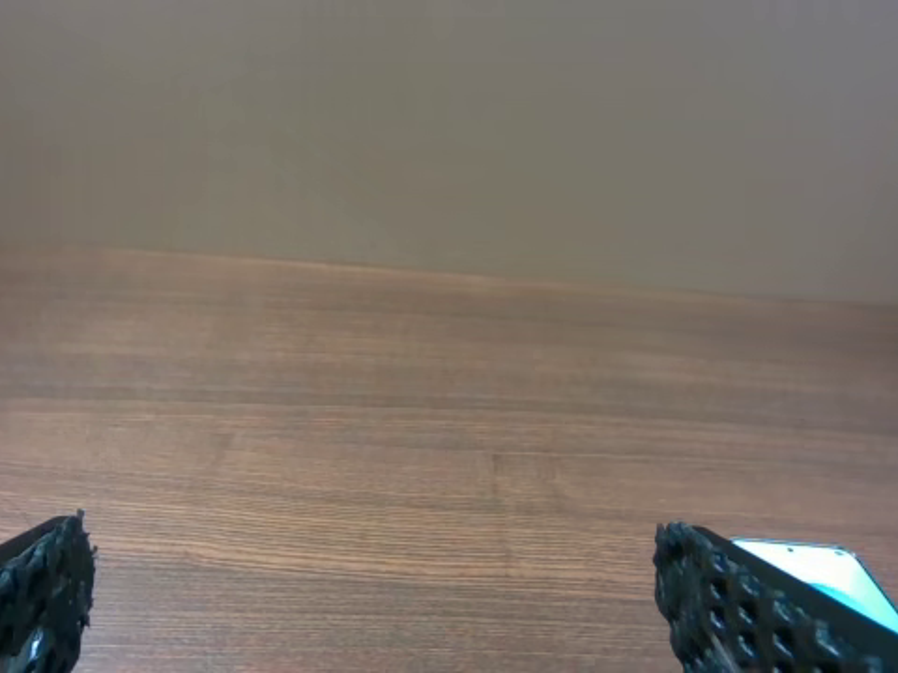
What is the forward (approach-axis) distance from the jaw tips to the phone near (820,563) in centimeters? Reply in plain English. That'd be 16.3 centimeters.
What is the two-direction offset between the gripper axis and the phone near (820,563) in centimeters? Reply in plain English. You'd go 23.0 centimeters to the right and 17.5 centimeters down.
